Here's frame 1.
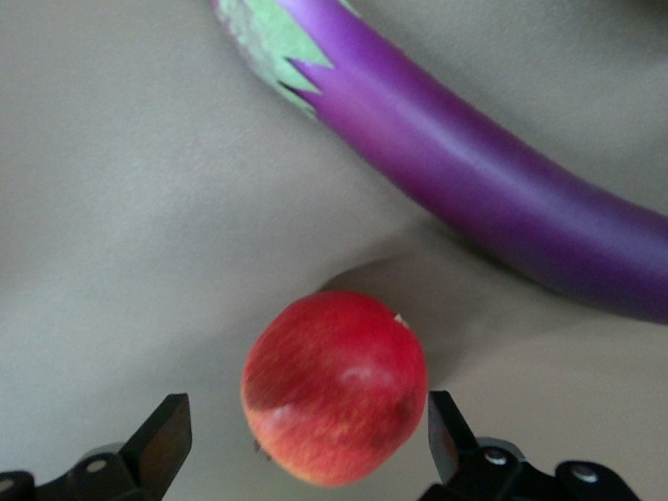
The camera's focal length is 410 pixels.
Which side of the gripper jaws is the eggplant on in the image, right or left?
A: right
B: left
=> A
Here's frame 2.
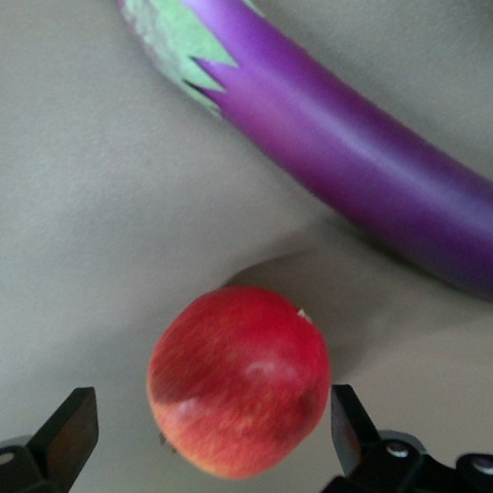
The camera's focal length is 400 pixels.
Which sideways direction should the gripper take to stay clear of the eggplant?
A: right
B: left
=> B
